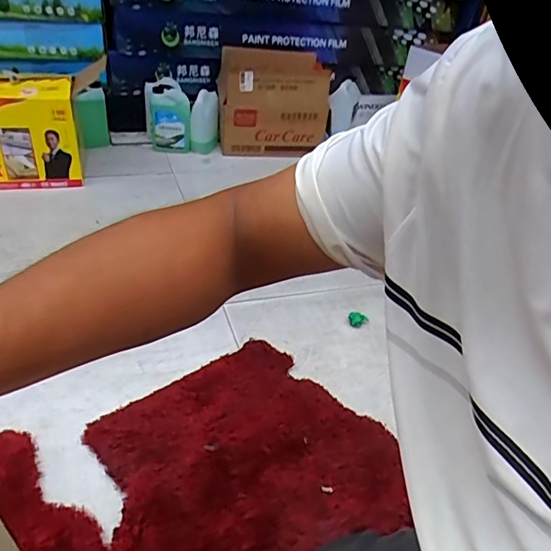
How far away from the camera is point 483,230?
0.864 feet

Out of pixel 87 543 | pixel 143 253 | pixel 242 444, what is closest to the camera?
pixel 143 253

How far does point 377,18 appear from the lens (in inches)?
78.55

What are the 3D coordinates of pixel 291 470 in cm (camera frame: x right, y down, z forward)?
(2.8, 33.1, 82.1)

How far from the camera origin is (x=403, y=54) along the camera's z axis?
2.056 meters

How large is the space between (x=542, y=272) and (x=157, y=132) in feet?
5.657

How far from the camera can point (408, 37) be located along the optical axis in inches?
79.82

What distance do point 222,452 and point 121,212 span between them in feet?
3.383

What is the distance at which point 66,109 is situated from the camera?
142.6cm

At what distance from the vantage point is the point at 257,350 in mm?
1050

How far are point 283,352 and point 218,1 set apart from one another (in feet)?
4.137

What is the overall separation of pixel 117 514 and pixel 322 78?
161.7 centimetres

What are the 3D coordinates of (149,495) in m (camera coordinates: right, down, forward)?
(-0.189, 0.329, 0.725)

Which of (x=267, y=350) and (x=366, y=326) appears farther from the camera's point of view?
(x=366, y=326)

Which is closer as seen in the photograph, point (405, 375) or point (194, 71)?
point (405, 375)

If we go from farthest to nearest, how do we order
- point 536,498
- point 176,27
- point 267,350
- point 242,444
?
1. point 176,27
2. point 267,350
3. point 242,444
4. point 536,498

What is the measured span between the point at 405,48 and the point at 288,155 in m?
0.714

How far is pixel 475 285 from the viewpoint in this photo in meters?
0.265

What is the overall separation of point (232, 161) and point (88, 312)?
1630mm

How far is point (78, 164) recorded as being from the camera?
1.598 m

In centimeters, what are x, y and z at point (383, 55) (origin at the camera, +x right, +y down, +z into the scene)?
(45.9, -94.0, 206.5)

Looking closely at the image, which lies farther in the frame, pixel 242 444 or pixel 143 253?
pixel 242 444

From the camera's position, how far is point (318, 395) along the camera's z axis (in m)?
0.974
